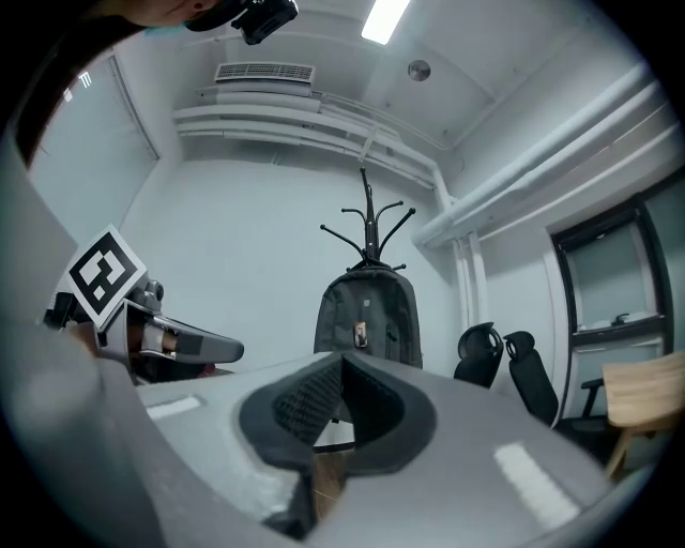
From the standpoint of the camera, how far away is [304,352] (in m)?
1.078

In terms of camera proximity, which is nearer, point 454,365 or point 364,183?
point 364,183

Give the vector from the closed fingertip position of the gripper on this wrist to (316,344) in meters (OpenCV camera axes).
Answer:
(-0.077, 0.164, 0.352)

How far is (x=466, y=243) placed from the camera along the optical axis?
1.366 meters

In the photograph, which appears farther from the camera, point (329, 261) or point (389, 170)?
point (389, 170)

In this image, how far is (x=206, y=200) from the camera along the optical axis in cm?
110.3

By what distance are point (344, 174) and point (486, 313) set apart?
1.908 meters

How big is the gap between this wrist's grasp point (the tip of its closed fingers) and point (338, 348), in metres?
0.389

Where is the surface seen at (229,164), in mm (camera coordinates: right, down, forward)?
(-1153, -1090, 1241)

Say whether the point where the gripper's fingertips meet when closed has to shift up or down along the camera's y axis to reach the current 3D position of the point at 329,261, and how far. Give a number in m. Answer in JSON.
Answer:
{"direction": "up", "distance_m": 0.140}

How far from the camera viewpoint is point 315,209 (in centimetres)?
138.6

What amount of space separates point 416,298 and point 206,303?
1.800 m

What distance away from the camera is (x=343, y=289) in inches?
19.74

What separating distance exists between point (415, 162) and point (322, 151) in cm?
105.5

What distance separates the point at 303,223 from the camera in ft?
4.333

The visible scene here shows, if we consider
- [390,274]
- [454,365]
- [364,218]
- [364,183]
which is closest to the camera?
[390,274]

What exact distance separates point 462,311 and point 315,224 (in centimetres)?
155.6

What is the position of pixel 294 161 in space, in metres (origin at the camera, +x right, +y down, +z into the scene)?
(-0.516, -1.167, 1.457)

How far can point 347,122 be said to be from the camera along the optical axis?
1113mm

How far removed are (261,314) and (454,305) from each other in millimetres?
1945

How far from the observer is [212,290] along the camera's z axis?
3.249 feet

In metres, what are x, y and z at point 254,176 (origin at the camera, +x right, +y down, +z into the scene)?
(-0.857, -0.919, 1.288)

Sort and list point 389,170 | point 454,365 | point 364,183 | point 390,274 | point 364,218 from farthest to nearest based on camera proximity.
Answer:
point 389,170
point 454,365
point 364,218
point 364,183
point 390,274

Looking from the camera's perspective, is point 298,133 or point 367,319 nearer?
point 367,319

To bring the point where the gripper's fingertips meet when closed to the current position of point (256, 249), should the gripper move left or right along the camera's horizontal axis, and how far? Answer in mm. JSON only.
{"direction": "left", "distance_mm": 672}

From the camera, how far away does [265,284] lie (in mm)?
1119

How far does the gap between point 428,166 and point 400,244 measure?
0.922 metres
